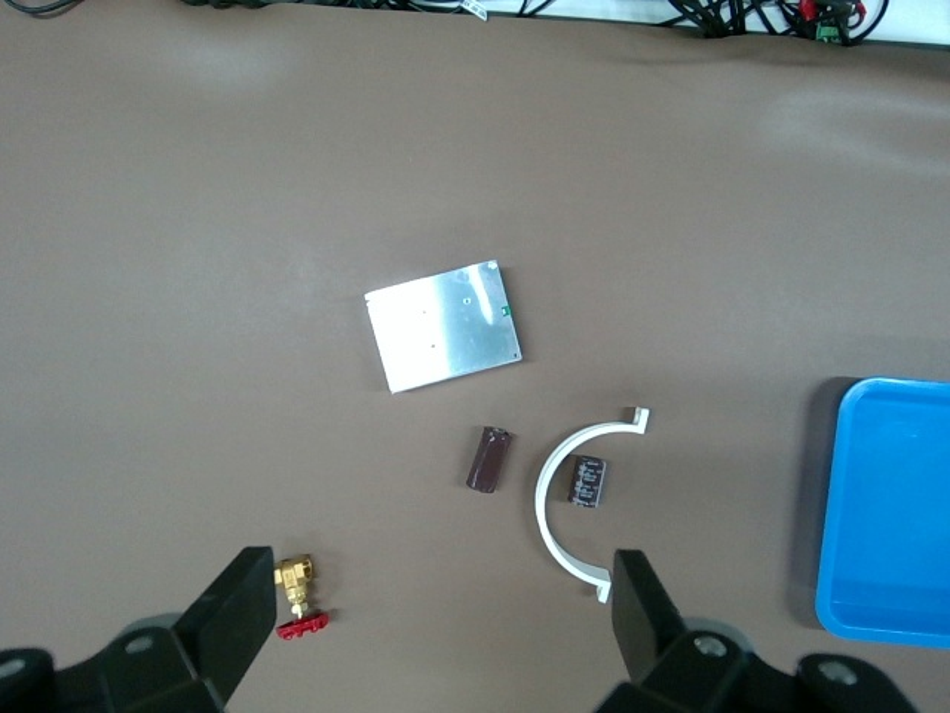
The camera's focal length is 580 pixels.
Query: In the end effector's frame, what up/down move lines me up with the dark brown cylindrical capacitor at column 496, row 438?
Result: Move 4.9 cm down.
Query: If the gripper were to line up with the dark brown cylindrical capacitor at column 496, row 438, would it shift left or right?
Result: Confirmed: right.
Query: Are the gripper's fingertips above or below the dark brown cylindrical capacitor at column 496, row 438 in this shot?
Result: In the shot, the gripper's fingertips are below the dark brown cylindrical capacitor at column 496, row 438.
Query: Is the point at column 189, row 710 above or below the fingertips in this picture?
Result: The point at column 189, row 710 appears below the fingertips in the picture.
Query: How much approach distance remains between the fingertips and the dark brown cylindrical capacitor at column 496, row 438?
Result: Something like 40.4 cm.
